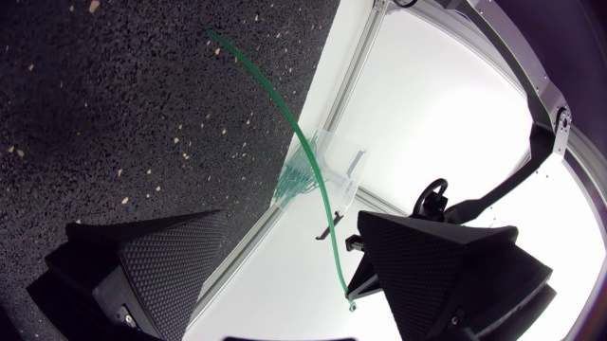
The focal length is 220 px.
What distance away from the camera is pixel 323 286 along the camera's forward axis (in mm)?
561

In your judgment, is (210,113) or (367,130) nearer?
(210,113)

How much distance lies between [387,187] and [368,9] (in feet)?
2.138

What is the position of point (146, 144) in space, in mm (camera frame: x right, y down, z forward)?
(-95, -10, 115)

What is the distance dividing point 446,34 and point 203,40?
27.13 inches

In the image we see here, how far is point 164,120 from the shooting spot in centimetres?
12.1

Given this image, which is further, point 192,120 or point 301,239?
point 301,239

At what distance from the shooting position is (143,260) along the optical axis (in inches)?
1.66

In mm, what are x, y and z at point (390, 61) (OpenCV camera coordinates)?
(303, -314, 586)

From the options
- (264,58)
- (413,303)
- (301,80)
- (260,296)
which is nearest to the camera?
(413,303)

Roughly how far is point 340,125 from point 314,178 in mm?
385

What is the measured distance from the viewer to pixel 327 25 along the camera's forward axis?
0.874 ft

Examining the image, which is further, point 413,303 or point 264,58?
point 264,58

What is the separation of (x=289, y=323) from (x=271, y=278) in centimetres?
14.3

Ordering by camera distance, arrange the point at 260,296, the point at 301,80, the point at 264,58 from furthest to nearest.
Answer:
the point at 260,296 → the point at 301,80 → the point at 264,58

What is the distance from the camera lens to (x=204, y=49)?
4.66 inches

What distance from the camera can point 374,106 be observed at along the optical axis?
2.257 ft

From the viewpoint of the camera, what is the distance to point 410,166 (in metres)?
0.724

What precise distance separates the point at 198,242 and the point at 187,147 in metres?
0.107

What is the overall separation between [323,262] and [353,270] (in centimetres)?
10.5

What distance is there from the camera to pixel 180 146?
0.149 meters

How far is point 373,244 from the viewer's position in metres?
0.083

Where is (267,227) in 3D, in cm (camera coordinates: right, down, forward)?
(-8.0, 20.4, 62.2)
